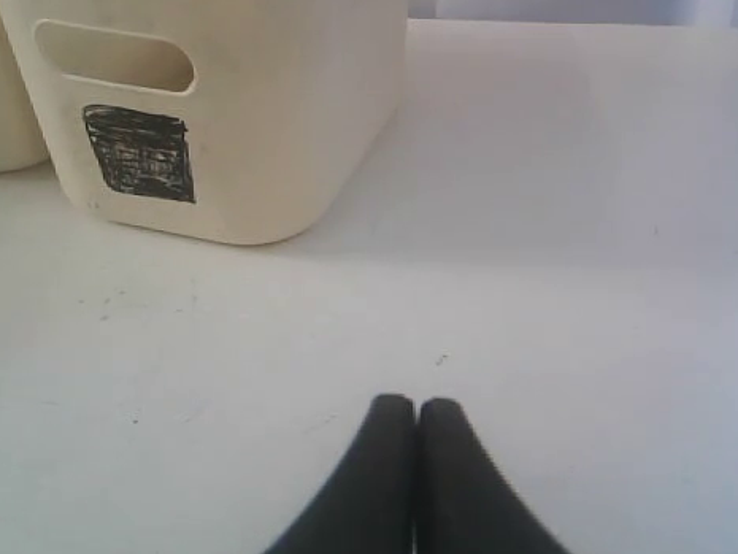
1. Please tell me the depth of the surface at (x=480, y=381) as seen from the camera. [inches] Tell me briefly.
About 12.9 inches.
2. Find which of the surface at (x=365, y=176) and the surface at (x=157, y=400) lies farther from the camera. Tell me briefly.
Probably the surface at (x=365, y=176).
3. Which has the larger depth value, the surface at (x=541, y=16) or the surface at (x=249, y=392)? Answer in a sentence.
The farther one is the surface at (x=541, y=16).
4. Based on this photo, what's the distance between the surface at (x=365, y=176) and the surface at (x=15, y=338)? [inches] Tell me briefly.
Just about 8.2 inches.
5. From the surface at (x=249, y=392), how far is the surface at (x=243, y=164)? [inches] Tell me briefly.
About 4.3 inches apart.
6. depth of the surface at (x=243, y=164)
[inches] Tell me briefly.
Close to 14.6 inches.
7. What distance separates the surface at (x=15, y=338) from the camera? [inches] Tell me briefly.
Roughly 14.3 inches.
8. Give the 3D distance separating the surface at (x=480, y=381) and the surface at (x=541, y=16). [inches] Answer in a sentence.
That's roughly 20.8 inches.
